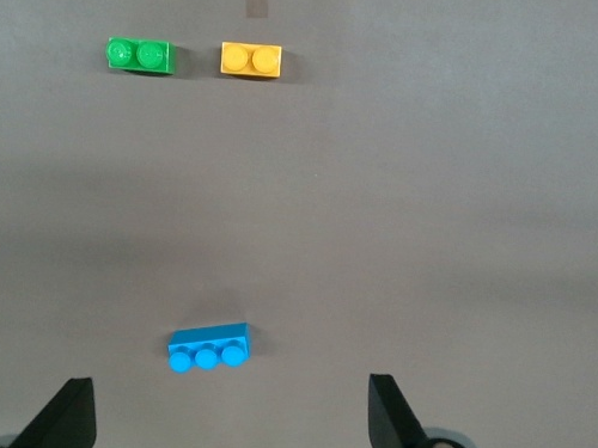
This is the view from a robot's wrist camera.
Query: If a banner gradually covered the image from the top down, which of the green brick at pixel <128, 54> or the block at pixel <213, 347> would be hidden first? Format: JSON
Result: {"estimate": "the green brick"}
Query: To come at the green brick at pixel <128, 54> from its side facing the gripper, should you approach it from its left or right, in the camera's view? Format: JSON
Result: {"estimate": "right"}
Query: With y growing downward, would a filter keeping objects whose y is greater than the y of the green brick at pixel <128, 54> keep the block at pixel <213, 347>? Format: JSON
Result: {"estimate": "yes"}
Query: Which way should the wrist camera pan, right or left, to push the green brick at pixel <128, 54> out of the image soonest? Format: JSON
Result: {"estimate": "right"}
